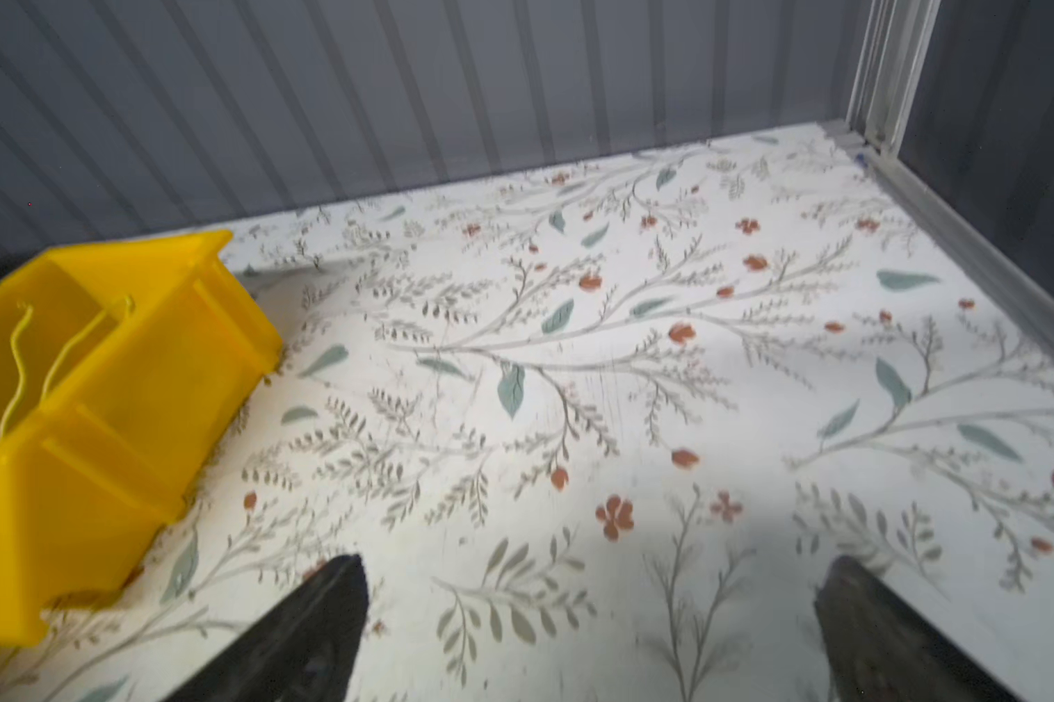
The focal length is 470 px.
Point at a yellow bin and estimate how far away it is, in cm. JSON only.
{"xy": [115, 400], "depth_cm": 19.9}
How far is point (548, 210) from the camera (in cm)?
38.3
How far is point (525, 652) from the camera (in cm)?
16.8
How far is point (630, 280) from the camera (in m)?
0.305
